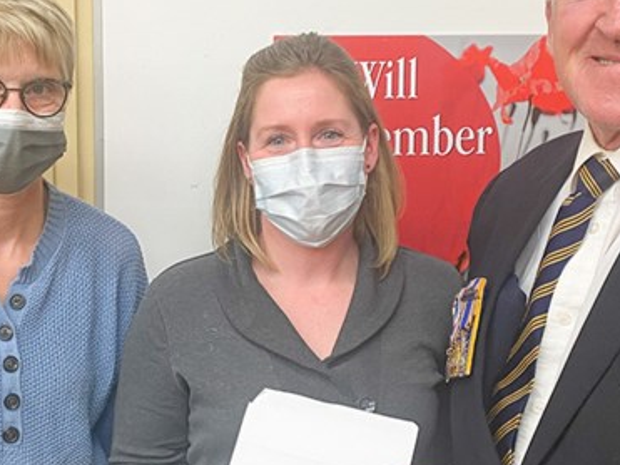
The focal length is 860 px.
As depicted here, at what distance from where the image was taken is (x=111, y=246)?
140cm

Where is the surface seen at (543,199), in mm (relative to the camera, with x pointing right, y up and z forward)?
(314, 45, 1240)

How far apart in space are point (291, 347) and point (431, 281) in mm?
250

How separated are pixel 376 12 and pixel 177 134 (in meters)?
0.43

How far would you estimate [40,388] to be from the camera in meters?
1.28

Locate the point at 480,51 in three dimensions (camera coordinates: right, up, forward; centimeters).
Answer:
(31, 33, 165)

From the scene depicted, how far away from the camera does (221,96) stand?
1634mm

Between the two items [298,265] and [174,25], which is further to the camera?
[174,25]

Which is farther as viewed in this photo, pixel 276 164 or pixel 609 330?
pixel 276 164

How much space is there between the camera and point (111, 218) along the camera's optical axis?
144cm

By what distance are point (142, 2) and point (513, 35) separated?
0.69 m

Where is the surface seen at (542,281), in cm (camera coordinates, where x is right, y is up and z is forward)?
(30, -6, 118)

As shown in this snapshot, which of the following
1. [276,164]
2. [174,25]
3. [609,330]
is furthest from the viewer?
[174,25]

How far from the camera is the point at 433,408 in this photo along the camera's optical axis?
1.24 meters

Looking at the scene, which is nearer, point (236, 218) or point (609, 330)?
point (609, 330)

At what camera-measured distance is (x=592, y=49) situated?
3.51 feet

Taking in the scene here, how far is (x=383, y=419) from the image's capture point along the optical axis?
1.19 m

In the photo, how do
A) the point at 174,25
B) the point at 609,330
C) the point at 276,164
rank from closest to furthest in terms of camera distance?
the point at 609,330
the point at 276,164
the point at 174,25

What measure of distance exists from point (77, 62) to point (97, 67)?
4cm

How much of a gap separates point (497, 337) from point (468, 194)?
519 millimetres

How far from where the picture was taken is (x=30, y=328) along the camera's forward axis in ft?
4.17

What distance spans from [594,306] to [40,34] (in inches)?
32.9

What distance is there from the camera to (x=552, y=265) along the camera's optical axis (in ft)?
3.87
